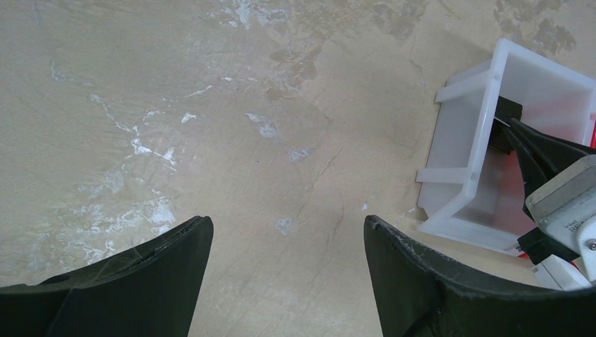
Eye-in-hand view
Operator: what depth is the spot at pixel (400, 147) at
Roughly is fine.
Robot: 32 cm
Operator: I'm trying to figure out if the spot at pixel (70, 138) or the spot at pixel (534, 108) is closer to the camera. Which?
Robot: the spot at pixel (70, 138)
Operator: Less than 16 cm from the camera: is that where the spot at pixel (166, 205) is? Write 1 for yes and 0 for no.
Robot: 0
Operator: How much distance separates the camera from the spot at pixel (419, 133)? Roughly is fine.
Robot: 33 cm
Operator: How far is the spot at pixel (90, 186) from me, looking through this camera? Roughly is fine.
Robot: 25 cm
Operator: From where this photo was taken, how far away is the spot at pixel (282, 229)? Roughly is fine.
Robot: 29 cm
